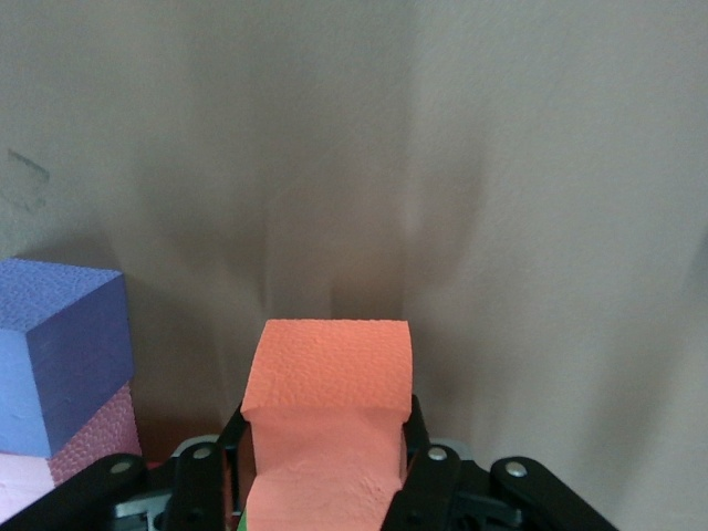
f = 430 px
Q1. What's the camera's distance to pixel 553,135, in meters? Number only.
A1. 0.165

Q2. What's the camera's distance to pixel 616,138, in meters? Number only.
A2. 0.163

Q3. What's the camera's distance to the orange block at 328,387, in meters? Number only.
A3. 0.139

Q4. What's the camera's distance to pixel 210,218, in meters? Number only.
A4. 0.191

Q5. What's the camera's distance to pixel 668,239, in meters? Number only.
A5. 0.175

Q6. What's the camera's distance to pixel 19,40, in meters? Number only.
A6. 0.172

